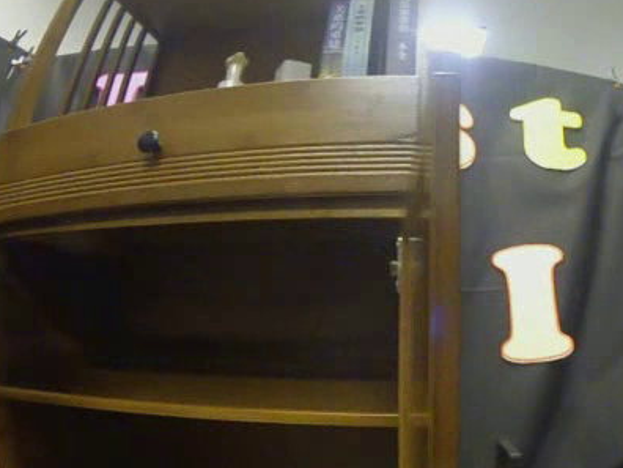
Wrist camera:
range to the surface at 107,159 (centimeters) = 56.1
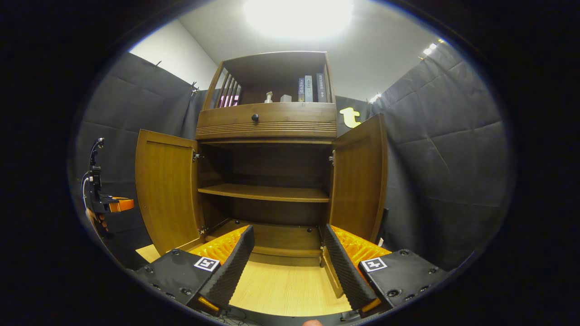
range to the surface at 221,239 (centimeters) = 10.4
